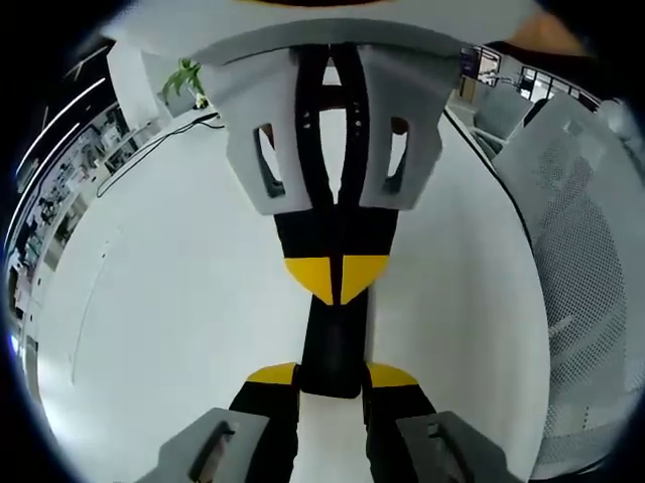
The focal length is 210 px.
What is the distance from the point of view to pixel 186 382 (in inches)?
4.61

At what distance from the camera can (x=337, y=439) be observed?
0.10 meters

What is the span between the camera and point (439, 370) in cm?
11.9

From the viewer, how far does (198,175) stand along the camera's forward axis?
0.885 ft

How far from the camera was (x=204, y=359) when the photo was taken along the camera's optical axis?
0.424 feet

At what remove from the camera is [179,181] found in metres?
0.27

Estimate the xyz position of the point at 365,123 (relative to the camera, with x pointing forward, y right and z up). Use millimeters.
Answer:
(61, 10, 46)

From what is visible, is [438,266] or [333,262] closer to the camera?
[333,262]

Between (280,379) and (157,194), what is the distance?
1.216 feet

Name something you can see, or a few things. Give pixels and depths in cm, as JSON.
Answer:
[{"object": "remote", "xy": [332, 337], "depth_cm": 12.8}]

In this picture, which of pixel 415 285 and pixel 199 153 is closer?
pixel 415 285

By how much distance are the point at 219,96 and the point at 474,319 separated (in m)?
0.20

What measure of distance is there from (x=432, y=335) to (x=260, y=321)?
126mm

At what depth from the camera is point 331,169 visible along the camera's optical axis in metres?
0.24

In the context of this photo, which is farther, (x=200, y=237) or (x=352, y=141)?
(x=200, y=237)

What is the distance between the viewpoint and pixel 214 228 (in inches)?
7.90

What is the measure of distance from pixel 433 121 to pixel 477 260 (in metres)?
0.15

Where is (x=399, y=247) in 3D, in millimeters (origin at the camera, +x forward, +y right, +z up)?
(175, 55, 9)
